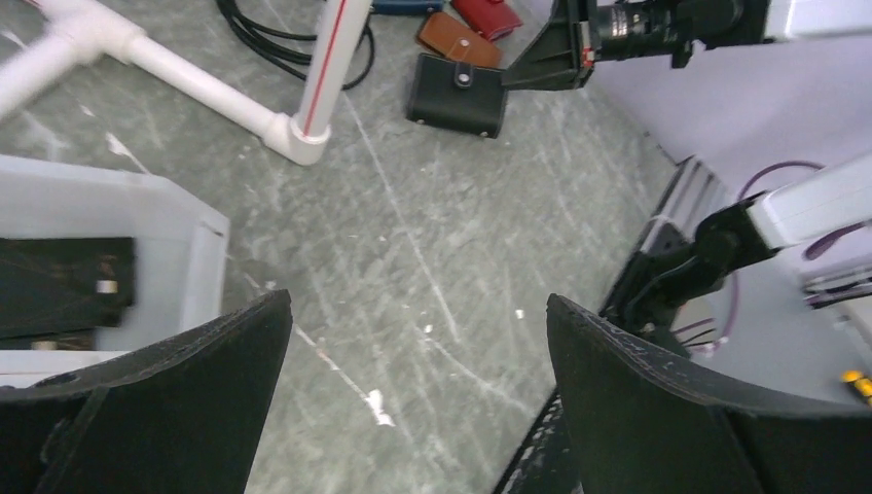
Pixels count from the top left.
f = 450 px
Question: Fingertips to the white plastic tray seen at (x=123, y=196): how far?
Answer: approx. 23.6 cm

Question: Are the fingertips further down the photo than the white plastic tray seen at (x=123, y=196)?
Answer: yes

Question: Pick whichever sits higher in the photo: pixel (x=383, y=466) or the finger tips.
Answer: the finger tips

